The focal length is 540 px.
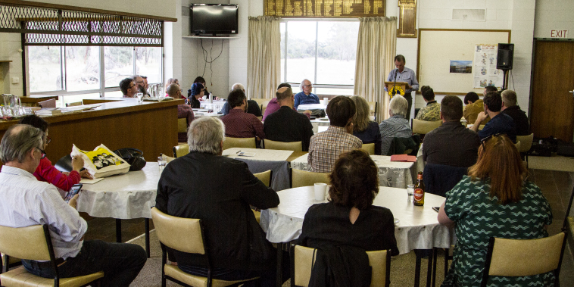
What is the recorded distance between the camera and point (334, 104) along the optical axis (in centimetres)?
404

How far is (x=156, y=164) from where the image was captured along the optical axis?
4407mm

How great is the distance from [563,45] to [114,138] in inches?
342

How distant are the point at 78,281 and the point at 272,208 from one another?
1.09 meters

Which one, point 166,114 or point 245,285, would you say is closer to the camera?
point 245,285

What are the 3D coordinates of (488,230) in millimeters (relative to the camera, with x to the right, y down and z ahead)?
(970, 418, 2586)

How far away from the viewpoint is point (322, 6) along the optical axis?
10.9 metres

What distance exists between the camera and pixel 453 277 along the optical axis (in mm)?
2828

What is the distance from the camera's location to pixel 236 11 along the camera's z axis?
1106 centimetres

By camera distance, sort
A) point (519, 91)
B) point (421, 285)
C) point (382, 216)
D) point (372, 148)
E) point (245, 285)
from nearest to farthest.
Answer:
point (382, 216), point (245, 285), point (421, 285), point (372, 148), point (519, 91)

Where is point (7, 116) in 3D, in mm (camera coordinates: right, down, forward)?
(-2237, -212, 4328)

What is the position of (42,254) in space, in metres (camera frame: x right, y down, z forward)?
(-1.20, 0.54, 2.64)

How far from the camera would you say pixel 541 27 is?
10272 mm

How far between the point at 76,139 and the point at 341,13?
7078mm

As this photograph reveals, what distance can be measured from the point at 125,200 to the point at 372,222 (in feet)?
5.85

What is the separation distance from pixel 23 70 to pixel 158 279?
5096mm

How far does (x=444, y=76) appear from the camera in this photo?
10.7m

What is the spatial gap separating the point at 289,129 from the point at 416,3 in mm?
6108

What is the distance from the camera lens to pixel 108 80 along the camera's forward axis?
9.47m

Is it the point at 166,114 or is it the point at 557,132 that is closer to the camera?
the point at 166,114

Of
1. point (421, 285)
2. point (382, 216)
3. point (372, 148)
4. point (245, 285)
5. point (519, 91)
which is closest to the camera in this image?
point (382, 216)

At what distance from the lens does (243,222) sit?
9.31 feet

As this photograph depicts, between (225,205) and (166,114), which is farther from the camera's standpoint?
(166,114)
